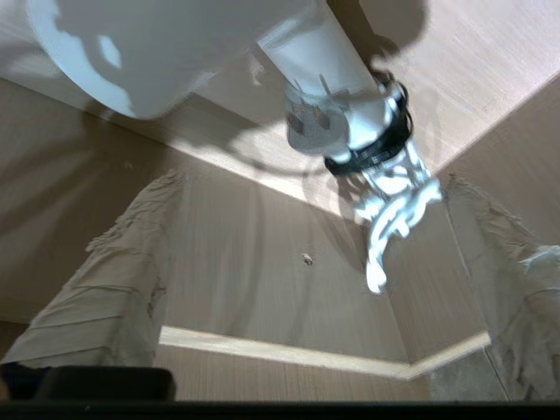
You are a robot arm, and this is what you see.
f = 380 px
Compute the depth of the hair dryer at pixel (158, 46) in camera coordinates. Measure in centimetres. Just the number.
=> 13.3
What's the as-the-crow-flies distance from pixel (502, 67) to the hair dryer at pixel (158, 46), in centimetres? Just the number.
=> 20.3
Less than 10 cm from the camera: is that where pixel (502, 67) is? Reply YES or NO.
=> NO
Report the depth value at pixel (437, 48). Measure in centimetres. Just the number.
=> 21.0
